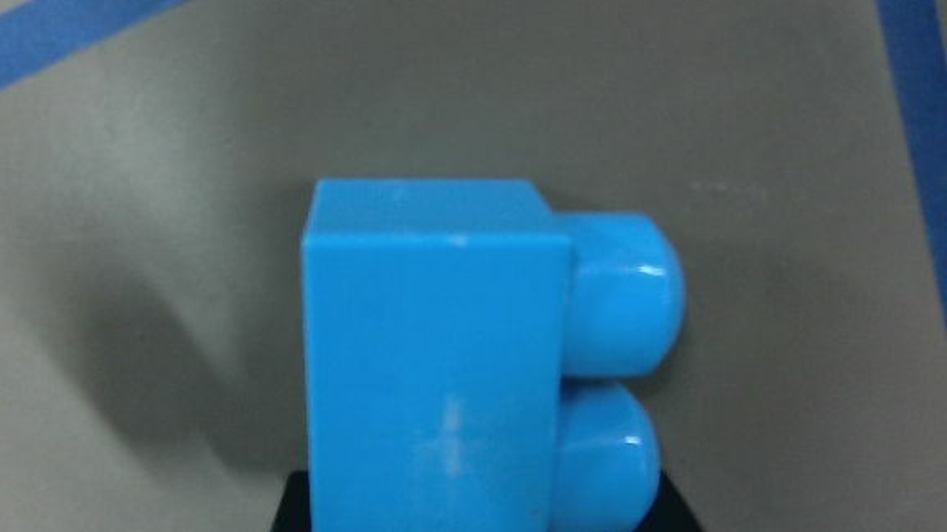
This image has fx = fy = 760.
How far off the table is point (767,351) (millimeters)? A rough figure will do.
0
